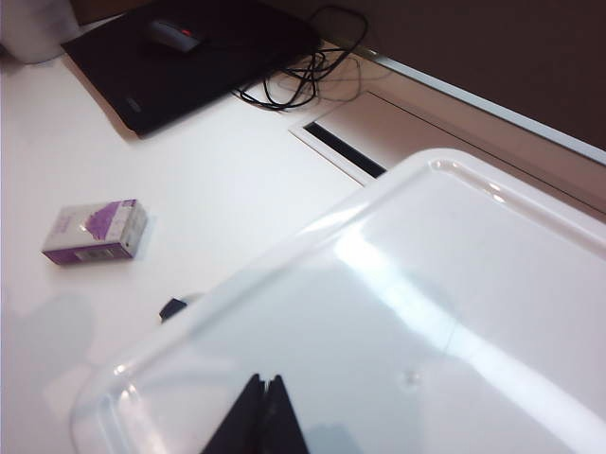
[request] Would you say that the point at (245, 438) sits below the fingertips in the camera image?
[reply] yes
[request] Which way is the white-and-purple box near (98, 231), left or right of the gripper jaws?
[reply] left
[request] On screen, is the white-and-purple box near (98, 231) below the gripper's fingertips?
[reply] no
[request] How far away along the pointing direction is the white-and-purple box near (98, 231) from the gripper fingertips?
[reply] 9.9 in
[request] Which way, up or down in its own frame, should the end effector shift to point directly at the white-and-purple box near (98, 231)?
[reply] down
